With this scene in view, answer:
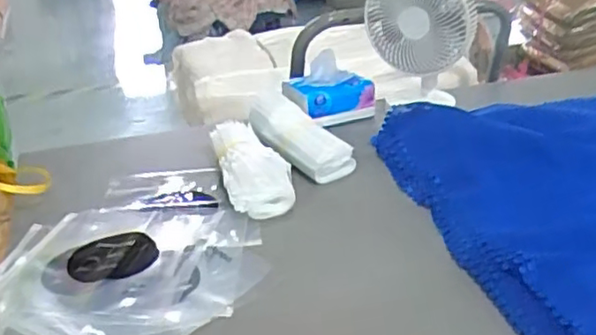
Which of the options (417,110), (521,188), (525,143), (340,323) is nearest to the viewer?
(340,323)

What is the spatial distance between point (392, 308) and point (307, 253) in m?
0.120

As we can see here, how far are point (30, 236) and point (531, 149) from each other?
65.3cm

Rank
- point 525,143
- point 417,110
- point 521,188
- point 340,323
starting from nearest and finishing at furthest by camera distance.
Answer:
point 340,323, point 521,188, point 525,143, point 417,110

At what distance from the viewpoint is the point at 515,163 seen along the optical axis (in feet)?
2.709

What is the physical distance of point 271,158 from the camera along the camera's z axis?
80.4 cm

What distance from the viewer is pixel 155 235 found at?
76.6cm

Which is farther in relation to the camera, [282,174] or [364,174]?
[364,174]

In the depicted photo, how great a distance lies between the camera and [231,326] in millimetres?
639

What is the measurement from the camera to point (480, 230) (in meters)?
0.713

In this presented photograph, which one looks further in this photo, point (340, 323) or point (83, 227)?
point (83, 227)

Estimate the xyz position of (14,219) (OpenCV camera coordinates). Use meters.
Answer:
(-0.362, 0.065, 0.858)

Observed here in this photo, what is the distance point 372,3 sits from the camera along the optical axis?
1025 mm

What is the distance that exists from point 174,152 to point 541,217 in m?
0.533

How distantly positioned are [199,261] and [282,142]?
0.938 feet

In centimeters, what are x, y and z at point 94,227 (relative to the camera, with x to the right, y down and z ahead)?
(-24.2, 7.2, 79.1)

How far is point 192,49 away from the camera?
1640 millimetres

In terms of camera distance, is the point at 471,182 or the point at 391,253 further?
the point at 471,182

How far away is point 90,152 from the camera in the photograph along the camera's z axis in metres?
0.947

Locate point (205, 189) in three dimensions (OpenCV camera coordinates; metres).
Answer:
(-0.123, 0.030, 0.867)

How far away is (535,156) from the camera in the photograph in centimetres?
83.4

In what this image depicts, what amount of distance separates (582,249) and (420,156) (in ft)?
0.971

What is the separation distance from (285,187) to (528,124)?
0.386 m
